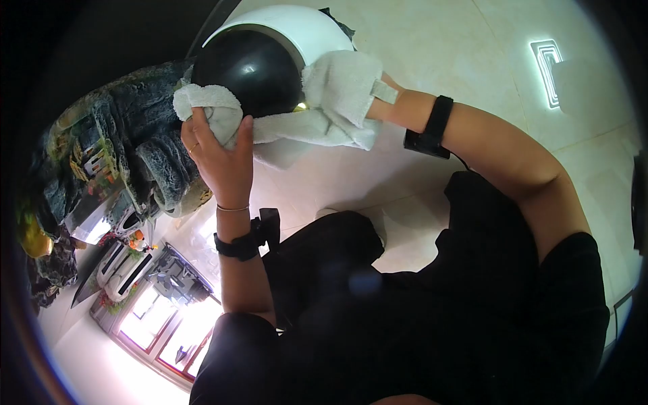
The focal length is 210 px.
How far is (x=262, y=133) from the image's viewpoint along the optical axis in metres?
0.245

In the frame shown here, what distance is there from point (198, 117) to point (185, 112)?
0.089 ft

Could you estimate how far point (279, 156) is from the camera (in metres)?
0.304

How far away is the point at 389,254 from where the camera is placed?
756mm

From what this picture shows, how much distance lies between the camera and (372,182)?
603 millimetres

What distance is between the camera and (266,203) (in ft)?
2.864

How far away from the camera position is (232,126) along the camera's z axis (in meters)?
0.223

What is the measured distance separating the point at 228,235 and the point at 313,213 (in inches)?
20.43

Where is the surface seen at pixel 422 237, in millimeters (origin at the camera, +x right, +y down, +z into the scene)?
(304, 118, 642)

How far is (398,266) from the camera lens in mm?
762

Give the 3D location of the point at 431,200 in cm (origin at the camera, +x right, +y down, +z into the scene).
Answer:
(28.9, -0.6, 55.7)

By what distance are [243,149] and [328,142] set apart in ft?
0.366

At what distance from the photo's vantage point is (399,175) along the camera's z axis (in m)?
0.553

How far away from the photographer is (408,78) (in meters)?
0.370

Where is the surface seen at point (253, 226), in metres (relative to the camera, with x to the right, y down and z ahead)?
(-0.114, 0.035, 0.287)
